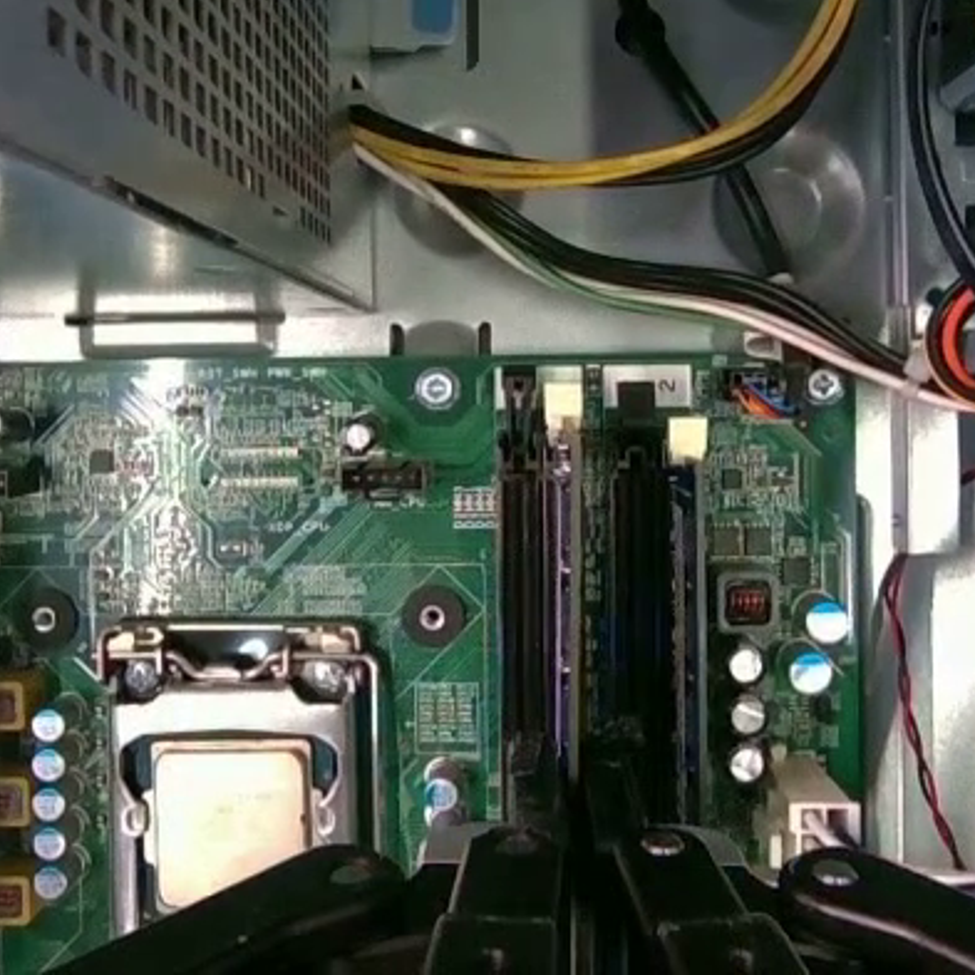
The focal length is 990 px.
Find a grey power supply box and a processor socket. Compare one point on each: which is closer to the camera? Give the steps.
Grey power supply box: pixel (93, 8), depth ≈ 7.2 cm
Processor socket: pixel (227, 802), depth ≈ 18.1 cm
Depths: 7.2 < 18.1
Closer: grey power supply box
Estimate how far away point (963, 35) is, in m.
0.173
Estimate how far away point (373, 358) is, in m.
0.187
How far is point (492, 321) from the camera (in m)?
0.196
